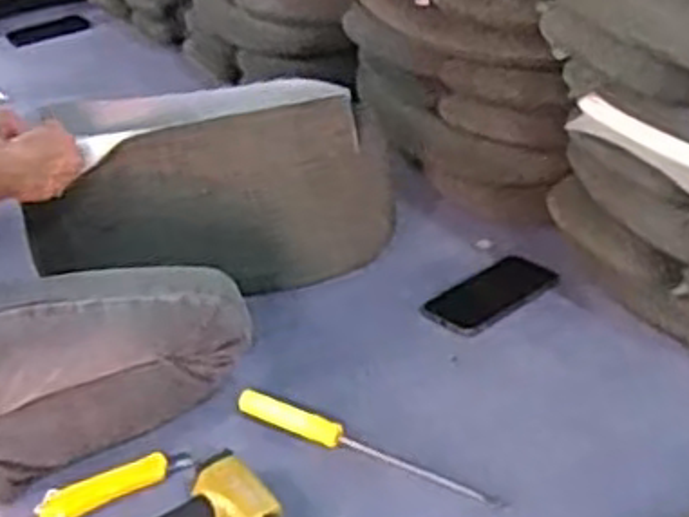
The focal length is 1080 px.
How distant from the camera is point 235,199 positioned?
1302 mm

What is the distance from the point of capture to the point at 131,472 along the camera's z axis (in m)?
1.04

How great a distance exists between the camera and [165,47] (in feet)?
6.82

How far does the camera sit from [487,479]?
1.02 meters

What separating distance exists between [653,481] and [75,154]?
741 mm

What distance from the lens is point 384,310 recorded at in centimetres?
127.8

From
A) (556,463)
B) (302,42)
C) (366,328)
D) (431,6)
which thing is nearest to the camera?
(556,463)

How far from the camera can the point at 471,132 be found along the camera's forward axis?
1421 mm

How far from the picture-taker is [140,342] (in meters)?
1.06

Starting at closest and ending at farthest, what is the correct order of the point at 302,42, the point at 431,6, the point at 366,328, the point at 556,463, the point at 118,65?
the point at 556,463 → the point at 366,328 → the point at 431,6 → the point at 302,42 → the point at 118,65

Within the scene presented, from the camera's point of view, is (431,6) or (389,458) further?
(431,6)

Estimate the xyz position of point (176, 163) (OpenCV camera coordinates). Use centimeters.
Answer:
(-19.9, -11.2, 128.0)

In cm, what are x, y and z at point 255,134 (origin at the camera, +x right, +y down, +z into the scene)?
(-10.4, -14.5, 127.2)

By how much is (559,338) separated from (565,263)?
0.17 metres

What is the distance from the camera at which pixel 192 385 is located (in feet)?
3.67

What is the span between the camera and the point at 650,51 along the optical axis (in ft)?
3.41

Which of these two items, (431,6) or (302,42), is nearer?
(431,6)

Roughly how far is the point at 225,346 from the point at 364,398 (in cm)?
15.5

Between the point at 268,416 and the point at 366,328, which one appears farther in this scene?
the point at 366,328

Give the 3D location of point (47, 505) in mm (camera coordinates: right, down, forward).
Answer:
(-277, 230, 1001)

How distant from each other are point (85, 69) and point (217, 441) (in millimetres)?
1253

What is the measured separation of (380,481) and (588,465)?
0.20 m

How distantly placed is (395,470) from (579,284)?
1.343ft
